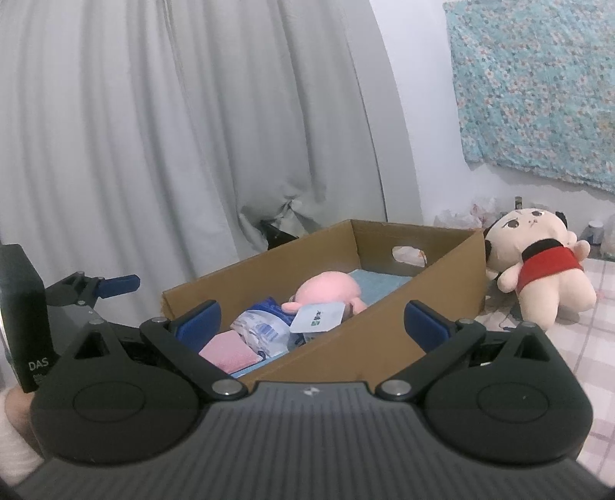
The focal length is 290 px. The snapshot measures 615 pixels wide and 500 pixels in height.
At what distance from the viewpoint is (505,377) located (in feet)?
0.188

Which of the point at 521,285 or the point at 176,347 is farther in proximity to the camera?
the point at 521,285

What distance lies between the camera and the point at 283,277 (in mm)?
461

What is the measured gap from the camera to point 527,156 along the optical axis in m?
1.275

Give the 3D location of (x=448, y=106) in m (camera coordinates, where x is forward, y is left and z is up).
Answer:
(1.564, -0.877, 0.890)

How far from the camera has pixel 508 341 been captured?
76mm

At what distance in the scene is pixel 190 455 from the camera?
0.040m

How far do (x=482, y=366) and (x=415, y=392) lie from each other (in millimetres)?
22

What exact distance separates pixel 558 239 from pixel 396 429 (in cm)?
39.3

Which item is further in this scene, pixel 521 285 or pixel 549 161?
pixel 549 161

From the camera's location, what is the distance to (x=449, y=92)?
154.3 centimetres

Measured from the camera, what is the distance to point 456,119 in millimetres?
1609

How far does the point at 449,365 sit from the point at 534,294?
0.304 m

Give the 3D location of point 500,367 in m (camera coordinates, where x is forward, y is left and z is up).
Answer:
(0.062, -0.052, -0.035)

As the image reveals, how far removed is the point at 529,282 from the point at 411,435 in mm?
344

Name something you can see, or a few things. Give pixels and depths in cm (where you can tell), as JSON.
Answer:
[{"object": "pink checked sheet", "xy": [577, 346]}, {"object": "red shirt", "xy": [538, 269], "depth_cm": 27.5}]

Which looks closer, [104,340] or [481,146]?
[104,340]

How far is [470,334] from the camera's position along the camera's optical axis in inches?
3.34
